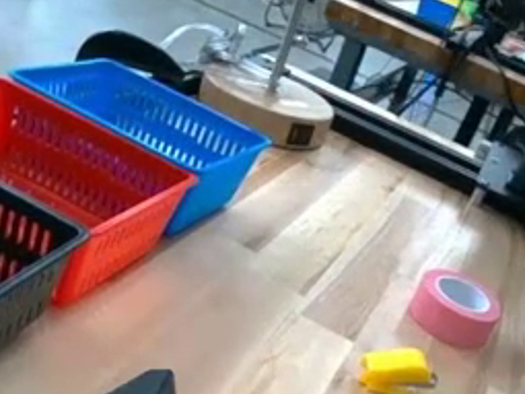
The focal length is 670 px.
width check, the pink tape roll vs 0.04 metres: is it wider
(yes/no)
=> yes
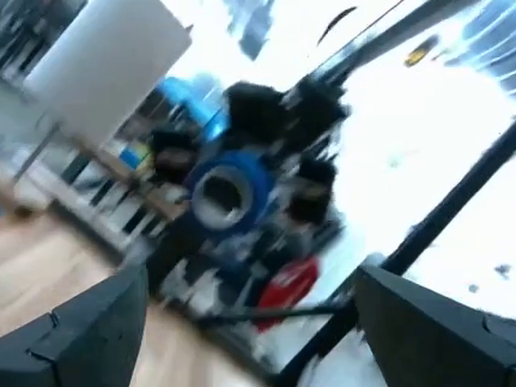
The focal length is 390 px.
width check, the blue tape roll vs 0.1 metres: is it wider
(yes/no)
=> no
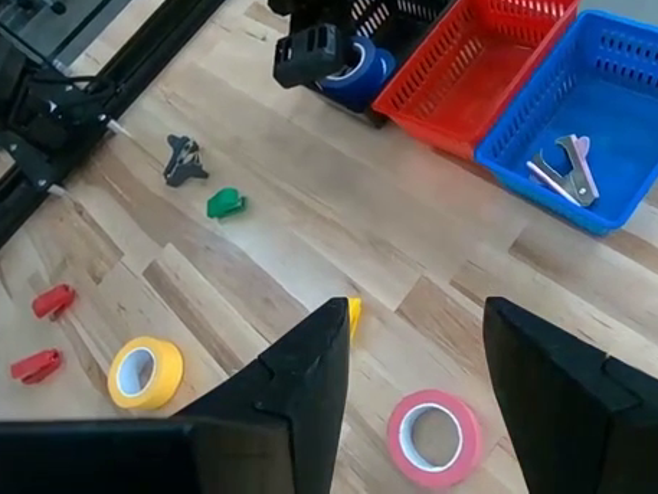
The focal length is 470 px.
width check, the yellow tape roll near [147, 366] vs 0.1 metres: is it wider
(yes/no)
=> no
